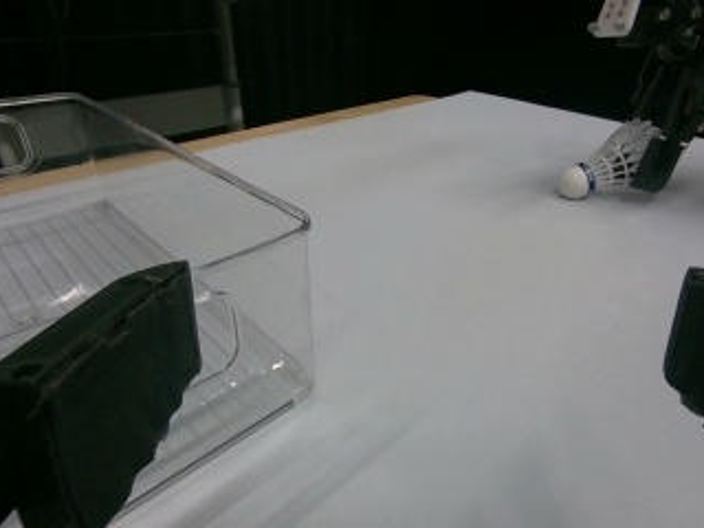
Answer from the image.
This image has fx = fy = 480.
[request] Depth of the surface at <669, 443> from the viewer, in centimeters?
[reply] About 17.6 centimeters from the camera.
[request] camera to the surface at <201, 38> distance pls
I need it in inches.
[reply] The surface at <201, 38> sits about 70.7 inches away.
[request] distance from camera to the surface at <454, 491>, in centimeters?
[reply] The surface at <454, 491> sits about 16.2 centimeters away.
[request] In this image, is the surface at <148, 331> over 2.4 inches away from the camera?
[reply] yes
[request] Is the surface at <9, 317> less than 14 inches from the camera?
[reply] yes
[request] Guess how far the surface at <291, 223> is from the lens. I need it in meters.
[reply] 0.168 meters, roughly.
